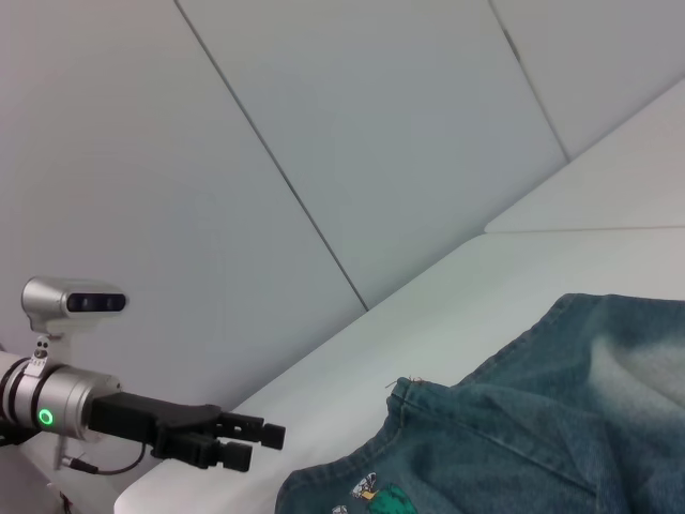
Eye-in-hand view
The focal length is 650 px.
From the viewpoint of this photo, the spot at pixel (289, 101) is 84.6 centimetres away.
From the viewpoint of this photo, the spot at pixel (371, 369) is 69.5 centimetres away.
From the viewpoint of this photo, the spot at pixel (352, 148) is 87.9 centimetres away.
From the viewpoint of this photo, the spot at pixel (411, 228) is 91.6 centimetres away.
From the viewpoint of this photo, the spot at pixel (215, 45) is 81.1 centimetres away.
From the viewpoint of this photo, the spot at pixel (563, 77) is 97.6 centimetres away.
